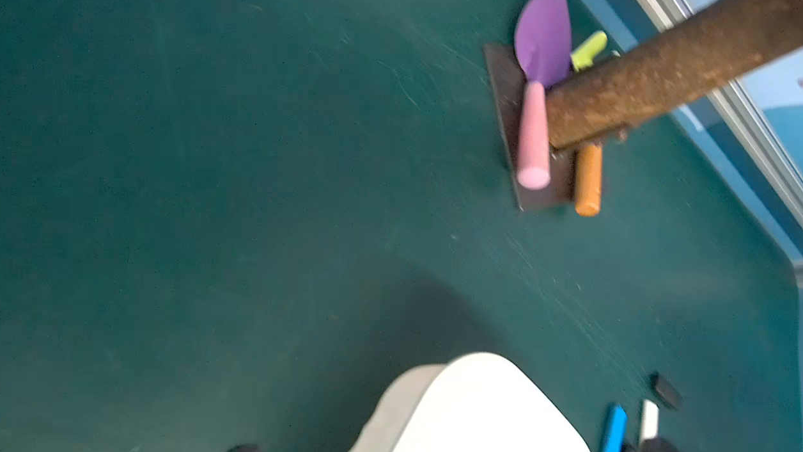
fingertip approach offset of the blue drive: 19.3 cm
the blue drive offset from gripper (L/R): 14.5 cm right
